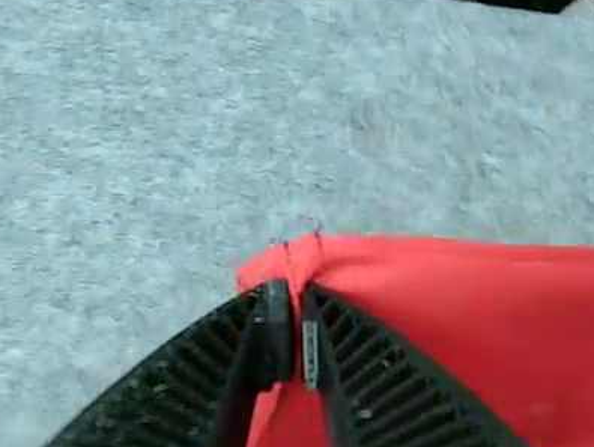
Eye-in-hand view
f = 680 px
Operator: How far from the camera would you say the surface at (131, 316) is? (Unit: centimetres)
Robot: 21.2 centimeters.
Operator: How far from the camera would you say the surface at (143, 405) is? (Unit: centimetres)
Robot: 9.7 centimeters.
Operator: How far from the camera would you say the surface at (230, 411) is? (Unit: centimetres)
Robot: 10.1 centimeters.
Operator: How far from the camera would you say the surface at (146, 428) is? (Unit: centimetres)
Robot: 9.3 centimeters.
